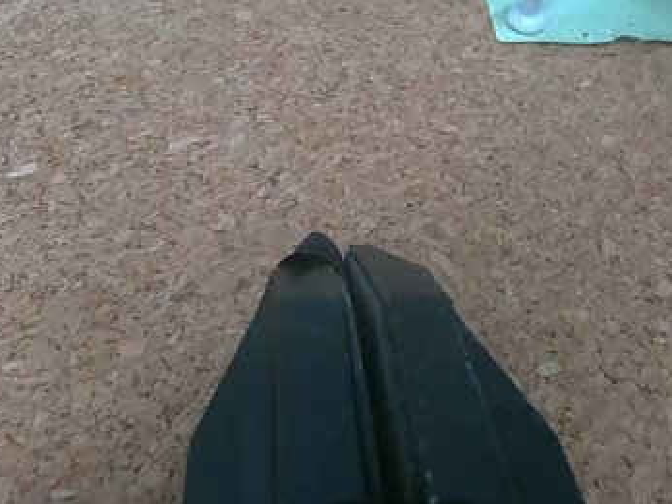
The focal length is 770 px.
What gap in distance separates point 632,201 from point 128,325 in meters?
0.079

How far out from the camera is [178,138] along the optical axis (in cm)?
11.9

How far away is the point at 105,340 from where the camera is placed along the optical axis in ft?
0.316

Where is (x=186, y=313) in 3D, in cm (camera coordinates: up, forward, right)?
(-0.8, 10.0, -2.0)

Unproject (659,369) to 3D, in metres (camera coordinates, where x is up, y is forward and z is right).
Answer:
(-0.015, 0.103, 0.042)

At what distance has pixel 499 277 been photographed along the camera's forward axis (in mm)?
109

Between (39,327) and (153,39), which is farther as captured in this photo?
(153,39)

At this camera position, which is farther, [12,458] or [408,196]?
[408,196]

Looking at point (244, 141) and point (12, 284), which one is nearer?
point (12, 284)

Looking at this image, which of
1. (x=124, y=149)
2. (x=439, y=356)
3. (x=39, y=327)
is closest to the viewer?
(x=439, y=356)

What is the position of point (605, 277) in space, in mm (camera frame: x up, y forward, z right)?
(-4, 111, 39)

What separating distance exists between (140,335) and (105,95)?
0.048 m

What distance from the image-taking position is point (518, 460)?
0.219 feet

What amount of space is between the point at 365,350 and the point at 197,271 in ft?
0.120

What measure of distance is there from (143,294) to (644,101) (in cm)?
9.4

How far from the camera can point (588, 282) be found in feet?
0.363

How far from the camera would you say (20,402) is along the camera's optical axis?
9.0 centimetres

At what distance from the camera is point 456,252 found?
11.1 cm

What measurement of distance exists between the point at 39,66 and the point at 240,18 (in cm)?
3.8

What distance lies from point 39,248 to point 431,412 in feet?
0.208

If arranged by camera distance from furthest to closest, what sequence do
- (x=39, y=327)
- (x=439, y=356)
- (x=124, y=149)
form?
(x=124, y=149), (x=39, y=327), (x=439, y=356)

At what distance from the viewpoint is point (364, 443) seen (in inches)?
2.61

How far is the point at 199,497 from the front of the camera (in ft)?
0.206
